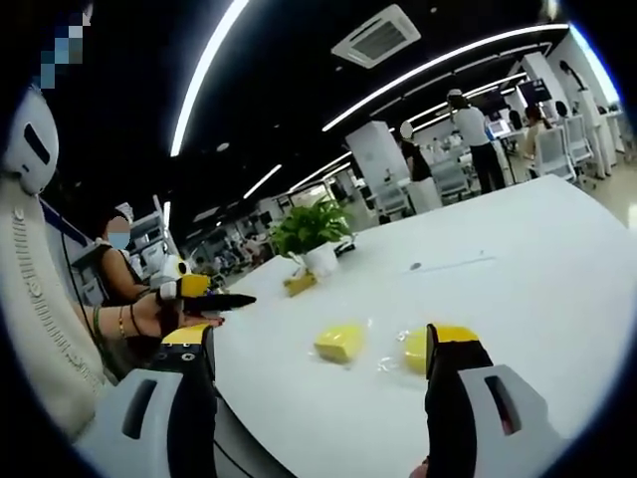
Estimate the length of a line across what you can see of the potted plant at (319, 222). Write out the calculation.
Actual size ~ 28.5 cm
Edge pixels: (300, 256), (332, 201)
Size in the image = sqrt((332 - 300)**2 + (256 - 201)**2) = 64 px
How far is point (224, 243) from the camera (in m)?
5.419
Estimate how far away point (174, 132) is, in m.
1.852
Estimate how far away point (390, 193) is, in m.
3.568
